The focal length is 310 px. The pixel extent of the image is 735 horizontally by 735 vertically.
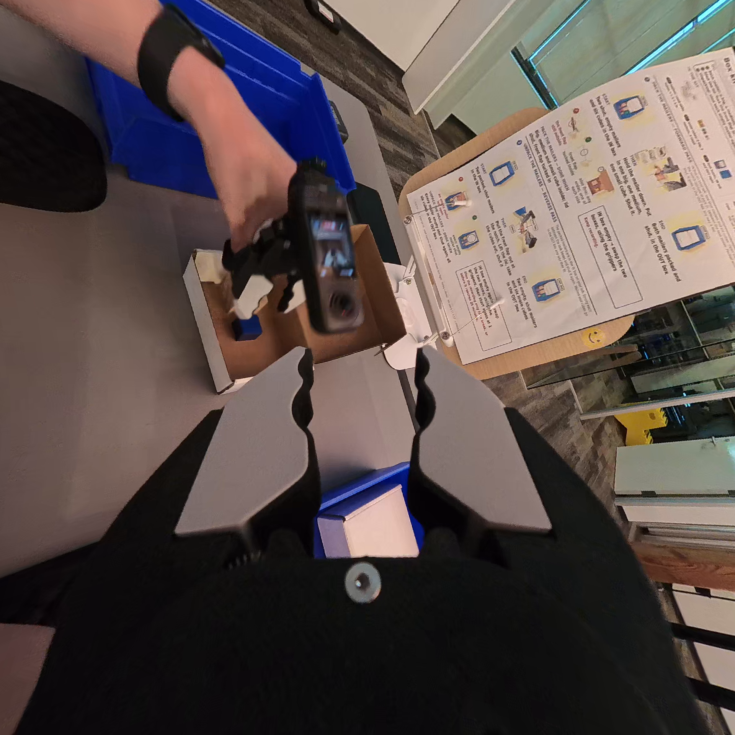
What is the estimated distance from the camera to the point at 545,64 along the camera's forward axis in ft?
11.08

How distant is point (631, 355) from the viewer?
2.95 meters

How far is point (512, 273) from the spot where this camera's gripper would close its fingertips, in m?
0.37

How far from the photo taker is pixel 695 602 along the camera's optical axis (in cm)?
342.0

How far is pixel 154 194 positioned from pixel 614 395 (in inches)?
234.49

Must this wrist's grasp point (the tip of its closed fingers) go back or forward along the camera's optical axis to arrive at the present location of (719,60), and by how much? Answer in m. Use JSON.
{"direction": "forward", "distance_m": 0.232}

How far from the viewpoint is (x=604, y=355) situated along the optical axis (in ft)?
11.03

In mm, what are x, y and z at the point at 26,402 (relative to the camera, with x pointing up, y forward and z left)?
(-30, 259, 285)

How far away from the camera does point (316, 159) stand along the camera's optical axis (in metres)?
0.23

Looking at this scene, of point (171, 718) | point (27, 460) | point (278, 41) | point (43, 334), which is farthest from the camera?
point (278, 41)

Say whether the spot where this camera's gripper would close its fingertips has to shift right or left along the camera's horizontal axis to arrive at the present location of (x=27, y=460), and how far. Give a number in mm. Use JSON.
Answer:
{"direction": "left", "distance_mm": 274}

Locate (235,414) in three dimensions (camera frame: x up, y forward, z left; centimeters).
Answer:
(-1.4, 9.1, 3.9)

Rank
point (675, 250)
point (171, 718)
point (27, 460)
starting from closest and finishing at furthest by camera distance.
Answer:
point (171, 718), point (27, 460), point (675, 250)

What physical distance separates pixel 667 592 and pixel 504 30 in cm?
600.7

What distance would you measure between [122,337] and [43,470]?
132 mm

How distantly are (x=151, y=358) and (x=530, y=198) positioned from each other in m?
0.51

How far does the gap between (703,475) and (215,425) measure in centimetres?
474.3

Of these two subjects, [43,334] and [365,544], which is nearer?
[43,334]

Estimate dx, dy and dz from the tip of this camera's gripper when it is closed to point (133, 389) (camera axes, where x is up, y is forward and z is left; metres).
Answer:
(-0.029, 0.163, 0.232)

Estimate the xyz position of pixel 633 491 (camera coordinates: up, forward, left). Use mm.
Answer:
(-1354, 3362, -2899)

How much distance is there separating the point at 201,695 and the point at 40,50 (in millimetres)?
598

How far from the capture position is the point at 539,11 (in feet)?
8.02

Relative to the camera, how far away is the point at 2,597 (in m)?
0.21

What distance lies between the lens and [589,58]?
3.45m

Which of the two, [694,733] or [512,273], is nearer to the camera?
[694,733]

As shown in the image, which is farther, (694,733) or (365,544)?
(365,544)

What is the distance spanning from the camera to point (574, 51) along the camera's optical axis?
10.857ft
